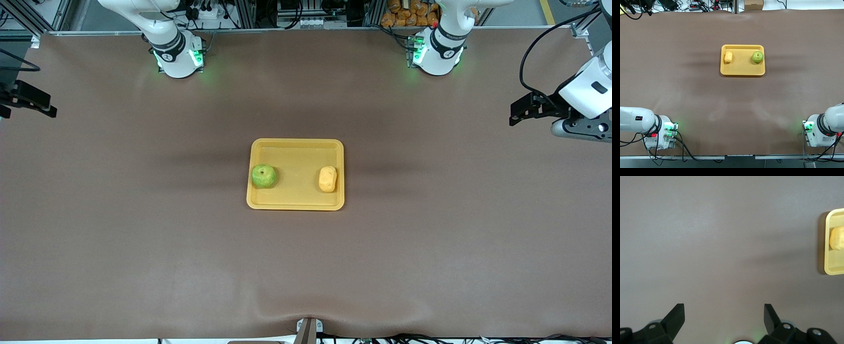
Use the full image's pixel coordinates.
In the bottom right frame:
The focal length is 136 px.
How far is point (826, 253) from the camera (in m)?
0.551
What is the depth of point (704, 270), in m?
0.577
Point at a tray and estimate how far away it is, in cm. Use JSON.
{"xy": [830, 268], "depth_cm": 57.4}
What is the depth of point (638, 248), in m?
0.557
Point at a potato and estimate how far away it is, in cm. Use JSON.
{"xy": [837, 238], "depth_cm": 52.0}
